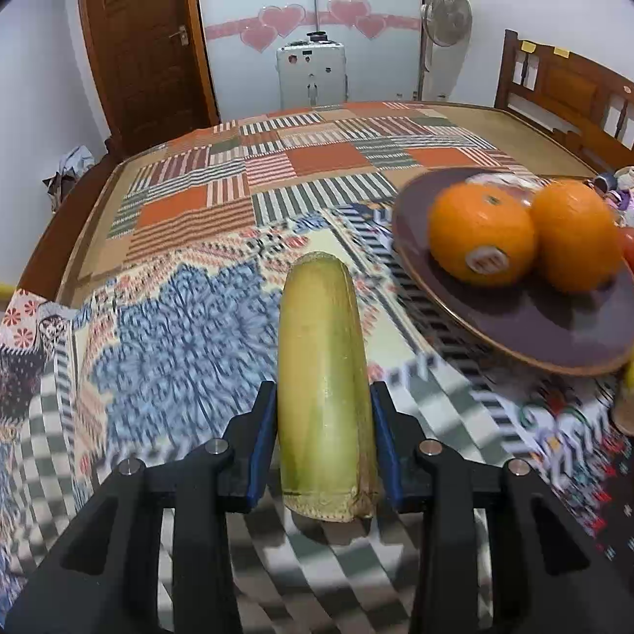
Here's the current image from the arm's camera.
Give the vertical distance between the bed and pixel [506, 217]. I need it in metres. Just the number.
0.055
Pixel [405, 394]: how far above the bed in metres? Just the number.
0.000
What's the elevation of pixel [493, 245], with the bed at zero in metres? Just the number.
0.048
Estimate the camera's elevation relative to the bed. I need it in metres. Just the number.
0.128
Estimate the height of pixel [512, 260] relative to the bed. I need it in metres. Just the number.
0.042
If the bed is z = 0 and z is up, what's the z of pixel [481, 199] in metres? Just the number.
0.058
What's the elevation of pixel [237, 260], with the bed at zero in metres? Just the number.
0.000
